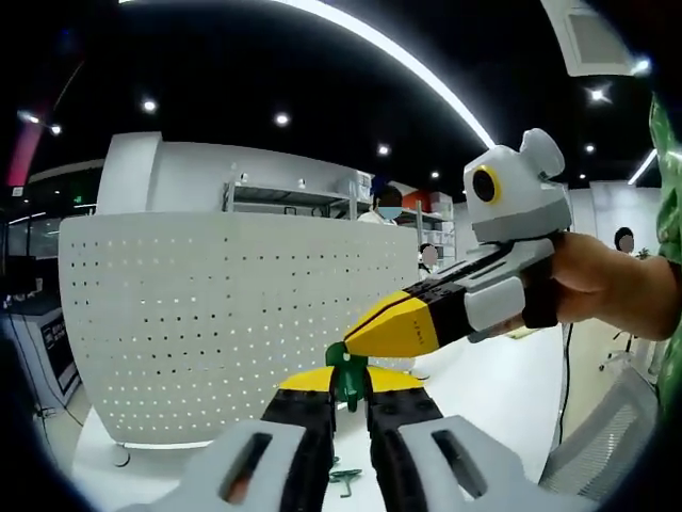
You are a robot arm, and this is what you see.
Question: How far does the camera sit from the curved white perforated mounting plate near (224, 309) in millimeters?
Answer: 273

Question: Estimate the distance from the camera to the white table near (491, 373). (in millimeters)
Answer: 432

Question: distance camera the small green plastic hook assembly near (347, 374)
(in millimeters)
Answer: 111

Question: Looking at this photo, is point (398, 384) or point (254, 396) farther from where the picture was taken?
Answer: point (254, 396)

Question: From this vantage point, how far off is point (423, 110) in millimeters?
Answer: 2421

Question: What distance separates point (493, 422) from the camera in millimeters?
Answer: 260

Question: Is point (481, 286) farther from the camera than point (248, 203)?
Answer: no

